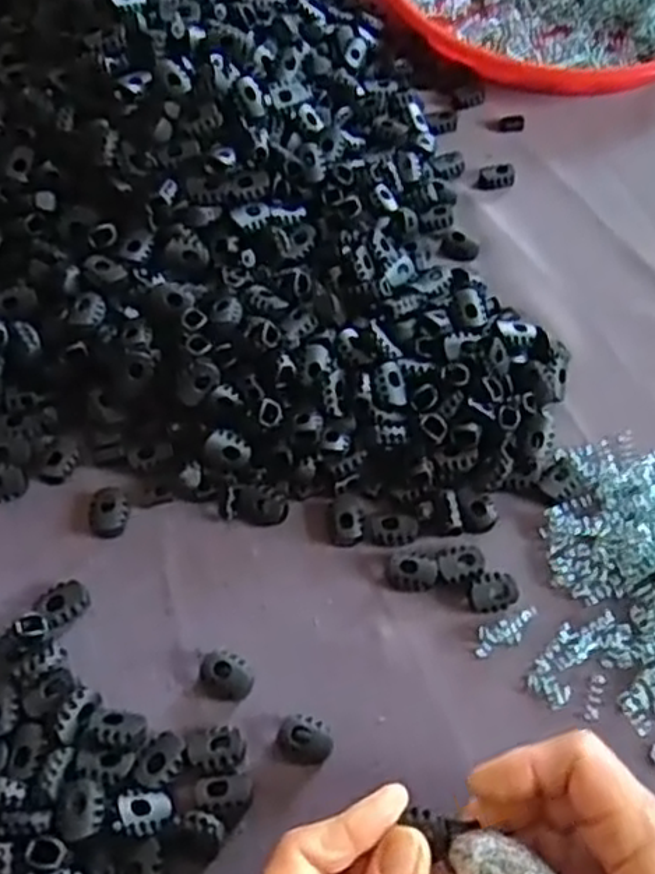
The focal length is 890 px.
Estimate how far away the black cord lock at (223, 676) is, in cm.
36.7
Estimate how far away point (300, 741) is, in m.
0.350
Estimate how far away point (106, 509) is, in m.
0.395
